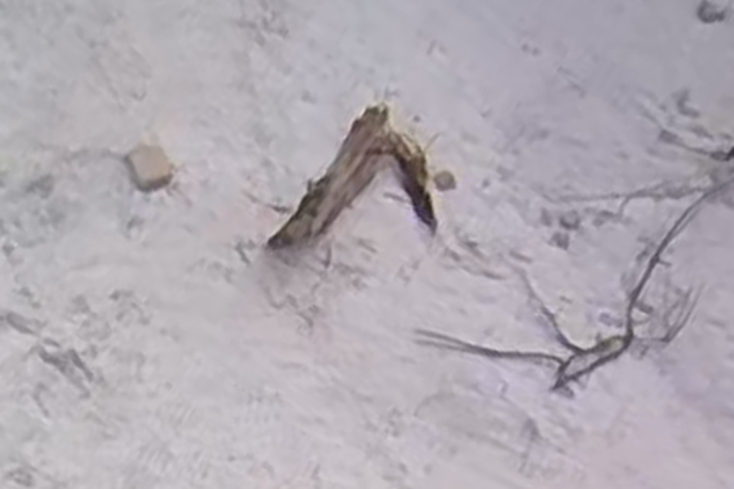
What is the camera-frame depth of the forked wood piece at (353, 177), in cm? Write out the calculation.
Opposite edges: (276, 231), (435, 231)
Physical size across the view ≈ 10.1 cm
Size in pixels = 435 − 276 = 159 px
Focal length ≈ 1310 px
Distance = focal length × physical size / size in pixels = 1310 × 10.1 / 159 = 83.2 cm
